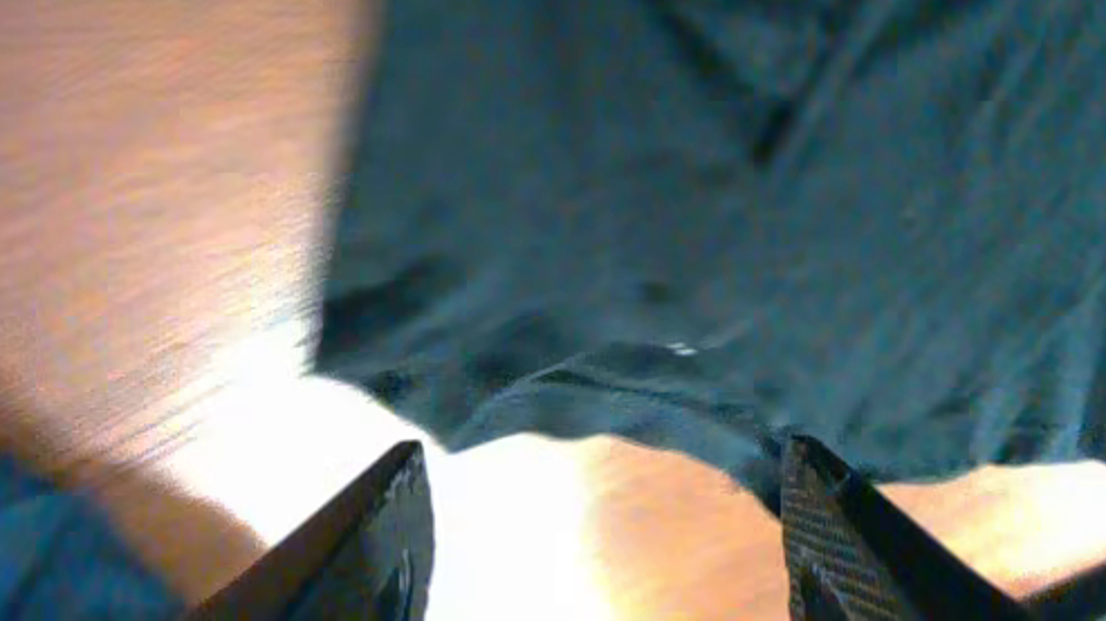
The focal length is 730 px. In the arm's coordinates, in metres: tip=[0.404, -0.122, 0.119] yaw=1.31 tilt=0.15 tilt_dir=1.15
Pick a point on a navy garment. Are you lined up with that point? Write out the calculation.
Navy garment: pixel (10, 552)
Going straight down, the gripper lands at: (545, 129)
Gap right in the picture ~ -0.169 m
Gap up in the picture ~ -0.122 m
Picture right, in the arm's axes = (cos(yaw), sin(yaw)) = (cos(1.31), sin(1.31)) = (0.258, 0.966)
Picture up, in the arm's axes = (-sin(yaw), cos(yaw)) = (-0.966, 0.258)
Move = gap right * picture right + gap up * picture up = -0.169 * (0.258, 0.966) + (-0.122) * (-0.966, 0.258) = (0.074, -0.195) m
Target = tip + move = (0.404, -0.122) + (0.074, -0.195) = (0.478, -0.317) m
Distance to move = sqrt(0.074**2 + (-0.195)**2) = 0.209 m
Lined up (within 0.02 m)? 0.209 >= 0.02, so no
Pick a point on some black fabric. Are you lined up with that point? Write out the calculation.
Black fabric: pixel (842, 124)
Going straight down, the gripper lands at: (545, 129)
Gap right in the picture ~ 0.091 m
Gap up in the picture ~ -0.003 m
Picture right, in the arm's axes = (cos(yaw), sin(yaw)) = (cos(1.31), sin(1.31)) = (0.258, 0.966)
Picture up, in the arm's axes = (-sin(yaw), cos(yaw)) = (-0.966, 0.258)
Move = gap right * picture right + gap up * picture up = 0.091 * (0.258, 0.966) + (-0.003) * (-0.966, 0.258) = (0.026, 0.087) m
Target = tip + move = (0.404, -0.122) + (0.026, 0.087) = (0.430, -0.035) m
Distance to move = sqrt(0.026**2 + 0.087**2) = 0.091 m
Lined up (within 0.02 m)? 0.091 >= 0.02, so no
